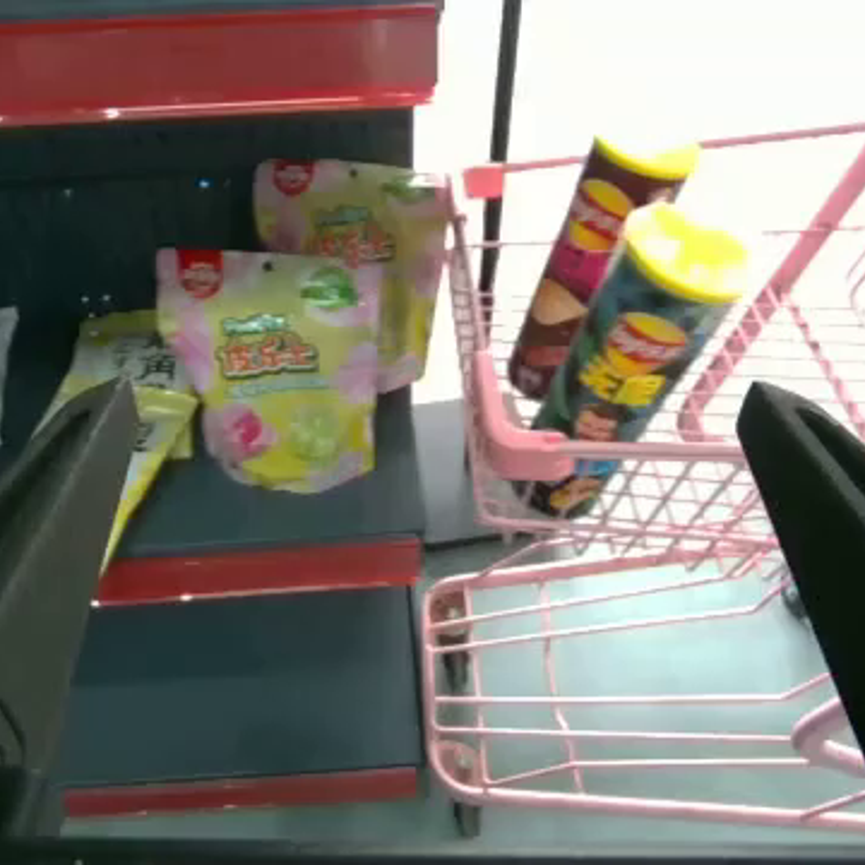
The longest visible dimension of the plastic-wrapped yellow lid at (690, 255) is seven centimetres.
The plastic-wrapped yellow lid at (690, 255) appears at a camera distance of forty centimetres.
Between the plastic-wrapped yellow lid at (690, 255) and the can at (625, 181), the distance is eleven centimetres.
